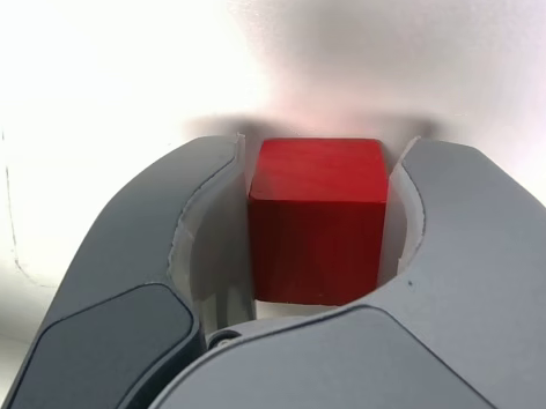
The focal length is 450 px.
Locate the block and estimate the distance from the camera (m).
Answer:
[317,235], 0.125 m

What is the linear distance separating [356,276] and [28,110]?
13.4 centimetres

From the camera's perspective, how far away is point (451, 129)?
0.504 ft

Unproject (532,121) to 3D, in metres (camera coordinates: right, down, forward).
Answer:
(0.084, -0.027, 0.150)

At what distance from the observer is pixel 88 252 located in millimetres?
84

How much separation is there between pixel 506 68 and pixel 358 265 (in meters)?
0.077

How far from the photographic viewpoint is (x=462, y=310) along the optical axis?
2.53 inches

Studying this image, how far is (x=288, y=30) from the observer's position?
140mm

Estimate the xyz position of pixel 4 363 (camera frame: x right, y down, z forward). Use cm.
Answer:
(-15.9, 9.4, 26.0)

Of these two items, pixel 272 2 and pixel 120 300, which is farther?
pixel 272 2

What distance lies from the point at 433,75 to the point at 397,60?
1.2 centimetres

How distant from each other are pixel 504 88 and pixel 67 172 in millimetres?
162

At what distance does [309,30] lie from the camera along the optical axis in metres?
0.139

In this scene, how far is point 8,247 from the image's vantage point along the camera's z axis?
20.6cm

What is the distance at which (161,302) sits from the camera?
2.88 inches

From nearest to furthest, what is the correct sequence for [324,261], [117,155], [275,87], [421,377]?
[421,377]
[324,261]
[275,87]
[117,155]

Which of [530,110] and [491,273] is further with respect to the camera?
[530,110]

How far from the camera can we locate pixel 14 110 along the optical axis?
164 mm
